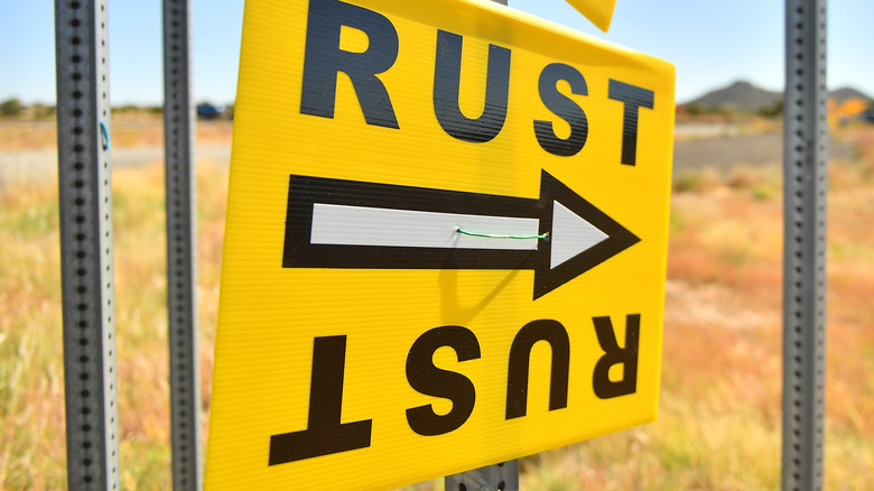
The camera is separated from the green wire tie at (500, 237) by sixty-nine centimetres.
The straight-line distance between the green wire tie at (500, 237) and the black arrow at (437, 224) is seven centimetres.
The black arrow at (437, 224) lies at roughly sixty-five centimetres from the camera.
